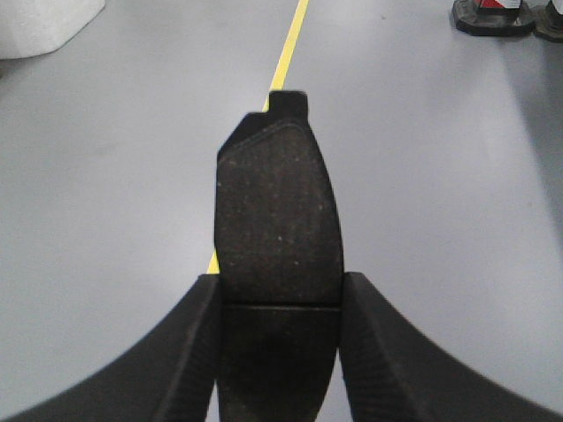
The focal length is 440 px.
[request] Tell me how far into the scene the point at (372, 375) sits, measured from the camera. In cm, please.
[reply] 8.9 cm.
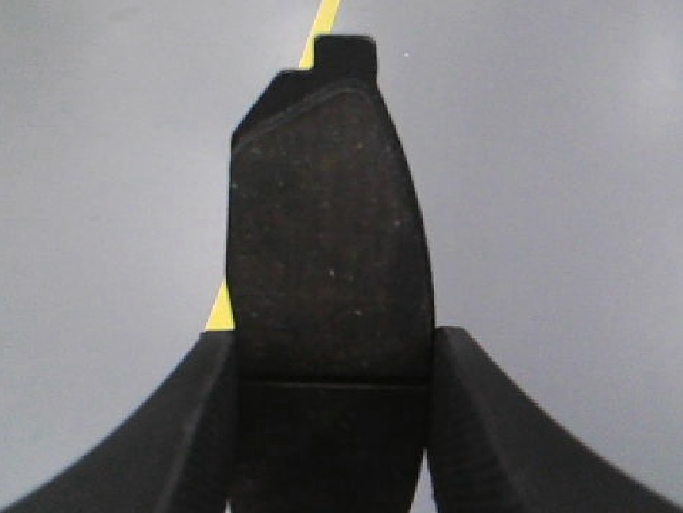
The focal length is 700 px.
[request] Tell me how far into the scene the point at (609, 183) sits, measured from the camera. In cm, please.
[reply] 154.4 cm.
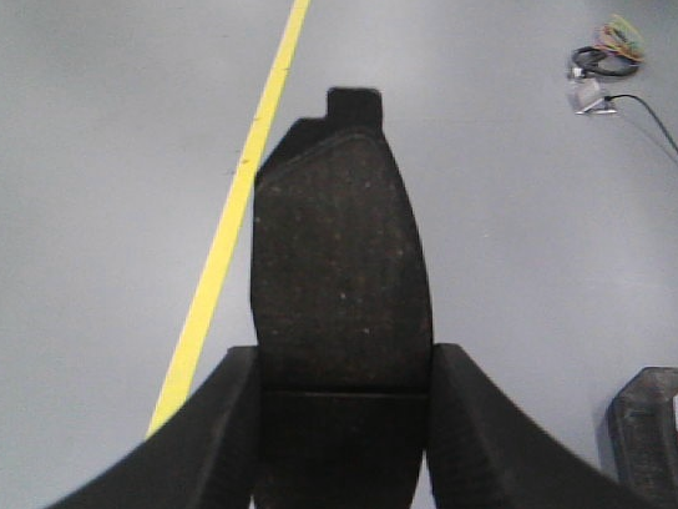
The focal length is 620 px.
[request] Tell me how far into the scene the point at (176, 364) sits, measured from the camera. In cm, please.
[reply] 127.6 cm.
